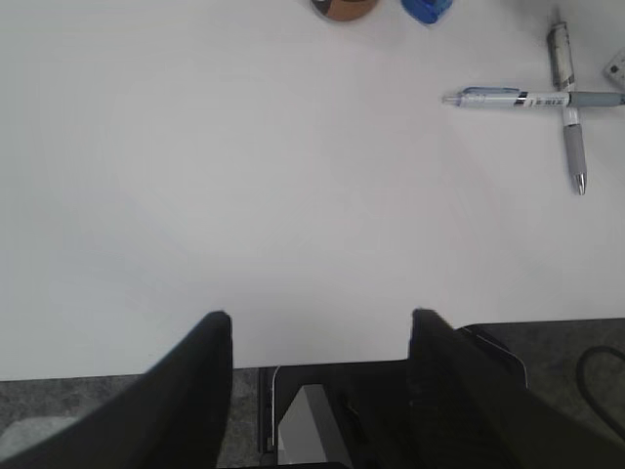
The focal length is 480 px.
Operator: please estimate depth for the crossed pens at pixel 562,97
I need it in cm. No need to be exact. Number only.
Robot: 37
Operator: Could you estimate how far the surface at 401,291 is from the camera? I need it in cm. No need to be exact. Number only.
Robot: 36
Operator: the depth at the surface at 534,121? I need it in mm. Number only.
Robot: 386
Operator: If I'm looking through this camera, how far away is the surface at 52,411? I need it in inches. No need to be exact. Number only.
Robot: 40
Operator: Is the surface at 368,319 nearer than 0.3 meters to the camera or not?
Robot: no
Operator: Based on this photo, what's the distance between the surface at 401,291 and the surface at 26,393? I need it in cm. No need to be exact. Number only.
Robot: 99
